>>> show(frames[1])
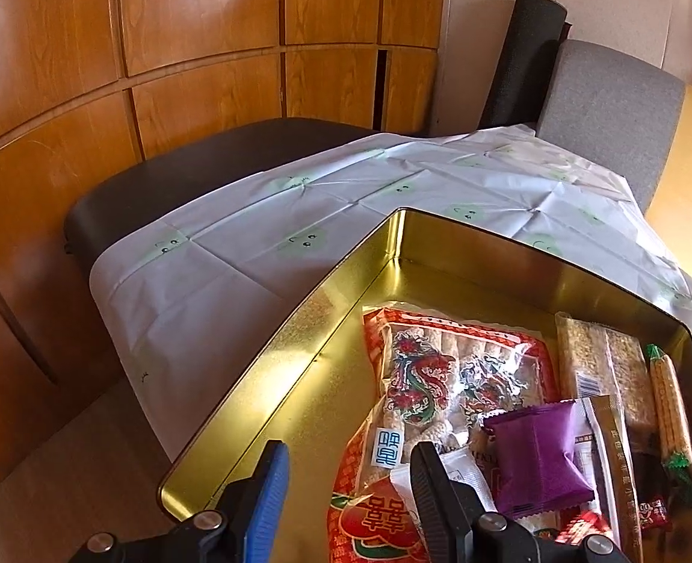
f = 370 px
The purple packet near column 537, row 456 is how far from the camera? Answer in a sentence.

The range from the camera to the purple packet near column 537, row 456 is 14.7 centimeters.

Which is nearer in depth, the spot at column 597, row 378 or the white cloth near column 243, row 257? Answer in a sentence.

Looking at the spot at column 597, row 378 and the white cloth near column 243, row 257, what sits nearer the lens is the spot at column 597, row 378.

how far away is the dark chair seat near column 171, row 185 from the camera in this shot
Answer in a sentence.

In camera coordinates, the dark chair seat near column 171, row 185 has a depth of 49.3 centimeters.

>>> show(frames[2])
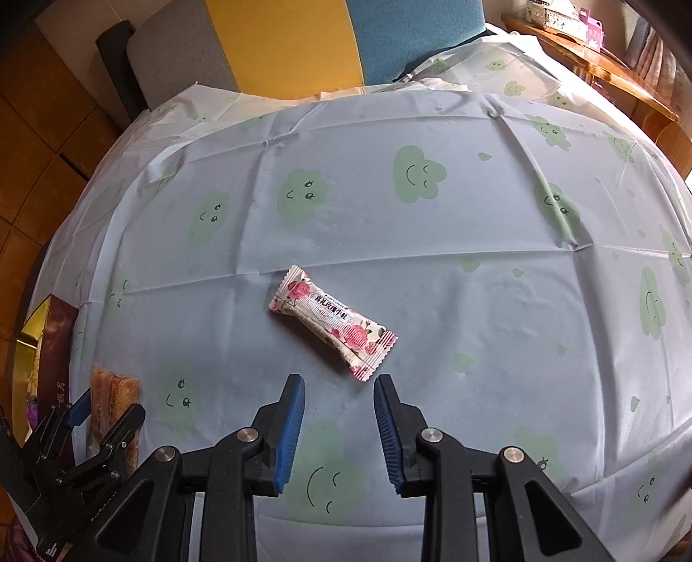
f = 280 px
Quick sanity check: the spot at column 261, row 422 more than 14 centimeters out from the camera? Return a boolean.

False

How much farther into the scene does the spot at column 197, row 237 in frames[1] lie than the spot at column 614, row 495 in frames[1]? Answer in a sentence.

The additional distance from the camera to the spot at column 197, row 237 in frames[1], beyond the spot at column 614, row 495 in frames[1], is 23.3 centimeters.

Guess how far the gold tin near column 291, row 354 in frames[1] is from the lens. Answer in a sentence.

The distance from the camera to the gold tin near column 291, row 354 in frames[1] is 21.1 centimeters.

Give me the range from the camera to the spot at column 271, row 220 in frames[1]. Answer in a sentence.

From the lens, the spot at column 271, row 220 in frames[1] is about 39.2 centimeters away.

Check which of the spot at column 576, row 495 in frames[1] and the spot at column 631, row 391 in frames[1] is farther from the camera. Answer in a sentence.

From the camera's viewpoint, the farther of the spot at column 576, row 495 in frames[1] and the spot at column 631, row 391 in frames[1] is the spot at column 631, row 391 in frames[1].

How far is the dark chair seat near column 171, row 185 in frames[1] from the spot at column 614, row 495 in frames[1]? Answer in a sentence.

The vector from the dark chair seat near column 171, row 185 in frames[1] to the spot at column 614, row 495 in frames[1] has a length of 59.5 centimeters.

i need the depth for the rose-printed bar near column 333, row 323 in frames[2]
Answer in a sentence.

Seen from the camera, the rose-printed bar near column 333, row 323 in frames[2] lies at a depth of 15.8 centimeters.

